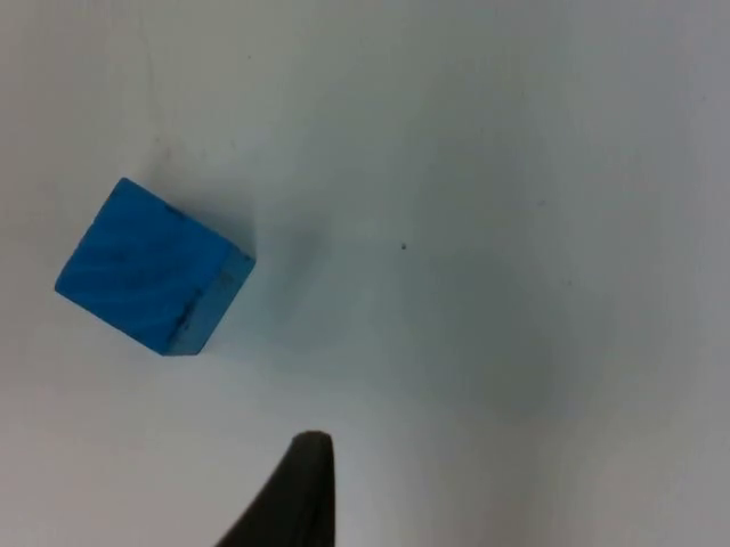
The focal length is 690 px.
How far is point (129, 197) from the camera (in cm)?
26.0
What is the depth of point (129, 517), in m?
0.30
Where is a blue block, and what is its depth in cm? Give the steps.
Pixel: (155, 274)
Edges: (87, 232), (222, 315)
Size in pixels = sqrt((222 - 87)^2 + (315 - 232)^2) = 158 px
Physical size: about 6.4 cm
Distance from the camera = focal length * physical size / size in pixels = 690 * 6.4 / 158 = 27.9 cm
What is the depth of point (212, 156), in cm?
31.2
